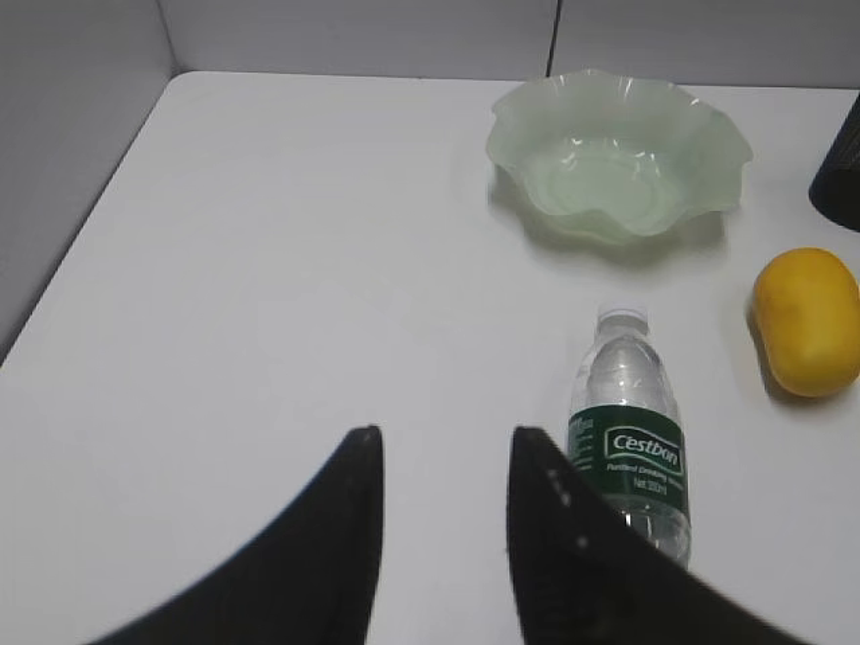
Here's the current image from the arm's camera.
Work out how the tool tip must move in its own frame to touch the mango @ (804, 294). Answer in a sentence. Shift 0.231 m to the right, 0.073 m down and 0.296 m forward.
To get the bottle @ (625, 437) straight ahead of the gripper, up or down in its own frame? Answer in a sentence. Shift down.
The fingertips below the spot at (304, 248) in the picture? Yes.
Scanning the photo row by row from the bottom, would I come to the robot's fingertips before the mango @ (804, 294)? Yes.
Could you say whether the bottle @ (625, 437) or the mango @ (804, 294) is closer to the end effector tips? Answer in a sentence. Go with the bottle.
